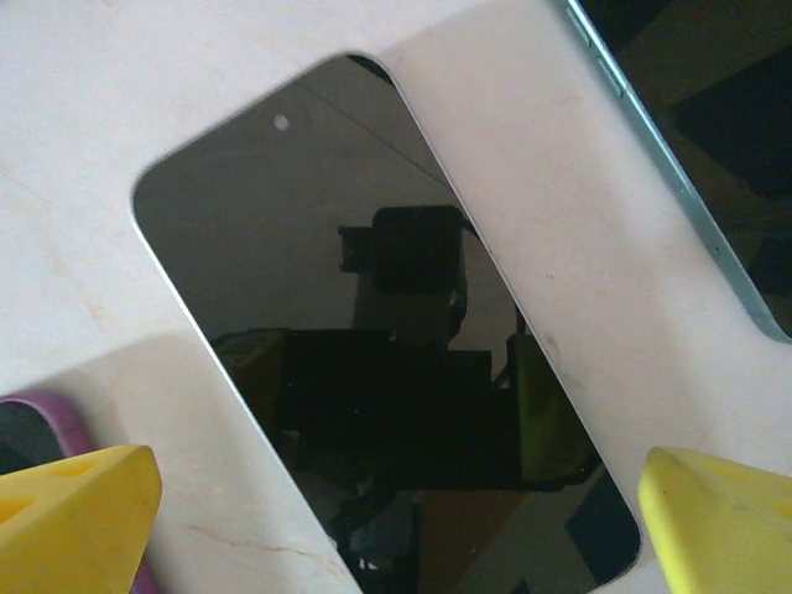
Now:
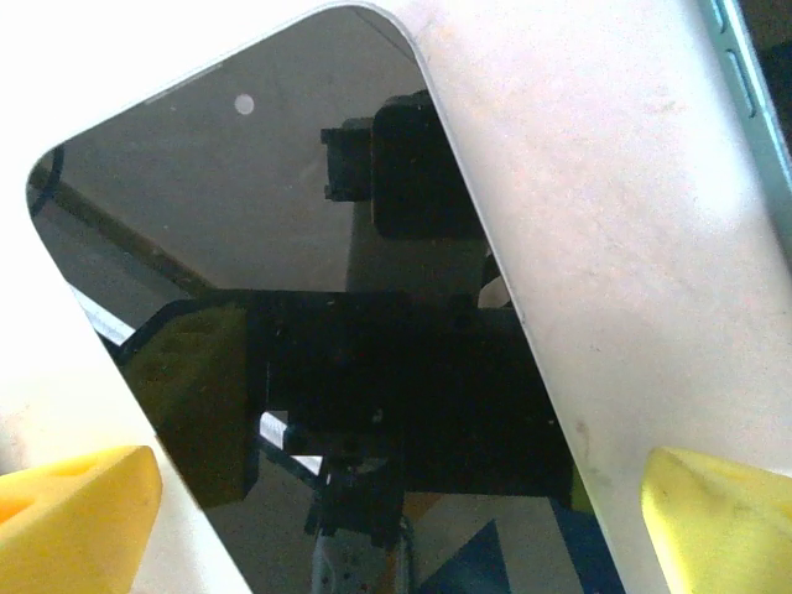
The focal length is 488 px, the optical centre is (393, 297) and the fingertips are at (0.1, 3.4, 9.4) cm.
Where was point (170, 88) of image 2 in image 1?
[230, 117]
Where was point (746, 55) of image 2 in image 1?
[607, 58]
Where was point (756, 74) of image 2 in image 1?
[617, 69]
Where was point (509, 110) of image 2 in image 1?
[461, 114]
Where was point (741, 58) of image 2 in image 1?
[605, 61]
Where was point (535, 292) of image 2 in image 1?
[499, 240]
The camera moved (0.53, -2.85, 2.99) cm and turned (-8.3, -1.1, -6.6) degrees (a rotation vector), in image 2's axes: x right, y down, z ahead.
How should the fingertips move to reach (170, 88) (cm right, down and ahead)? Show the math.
In image 1: (230, 117)
Lens distortion: small
With the camera's turn undone = (230, 117) rotated by (8.3, 1.1, 6.6) degrees = (257, 14)
Shift in x = 257 - 170 = 87 px
Pixels from centre = 257 - 393 = -136 px
Depth = (focal length × move right - pixels from centre × move ahead) / shift = (488 × 0.53 - (-136) × 2.99) / 87 = (258.64 - (-406.64)) / 87 = 665.28 / 87 = 7.6 cm
Right of the camera = (x - centre x) × depth / focal length = (170 - 393) × 7.6 / 488 = -3.5 cm
Down from the camera = (y - centre y) × depth / focal length = (88 - 297) × 7.6 / 488 = -3.3 cm
From the fingertips = (right, down, depth) - fingertips = (-3.5, -3.3, 7.6) - (0.1, 3.4, 9.4) = (-3.6, -6.7, -1.8) cm
Between the fingers? no
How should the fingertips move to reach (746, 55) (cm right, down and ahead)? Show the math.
In image 1: (607, 58)
Lens distortion: small
With the camera's turn undone = (607, 58) rotated by (8.3, 1.1, 6.6) degrees = (670, -9)
Shift in x = 670 - 746 = -76 px
Pixels from centre = 670 - 393 = 277 px
Depth = (focal length × move right - pixels from centre × move ahead) / shift = (488 × 0.53 - 277 × 2.99) / (-76) = (258.64 - 828.23) / (-76) = -569.59 / (-76) = 7.5 cm
Right of the camera = (x - centre x) × depth / focal length = (746 - 393) × 7.5 / 488 = 5.4 cm
Down from the camera = (y - centre y) × depth / focal length = (55 - 297) × 7.5 / 488 = -3.7 cm
From the fingertips = (right, down, depth) - fingertips = (5.4, -3.7, 7.5) - (0.1, 3.4, 9.4) = (5.3, -7.1, -1.9) cm
Between the fingers? no
